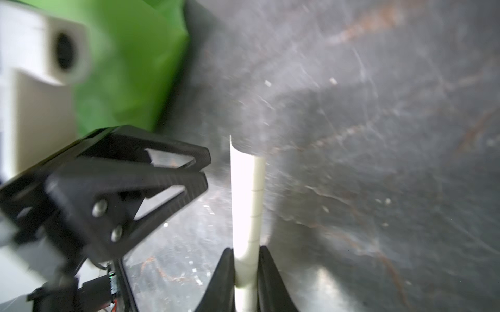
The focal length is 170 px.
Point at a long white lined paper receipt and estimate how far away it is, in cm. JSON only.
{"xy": [247, 165], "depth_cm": 6.5}
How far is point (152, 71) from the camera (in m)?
0.179
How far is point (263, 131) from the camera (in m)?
0.130
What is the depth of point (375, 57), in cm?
8.4
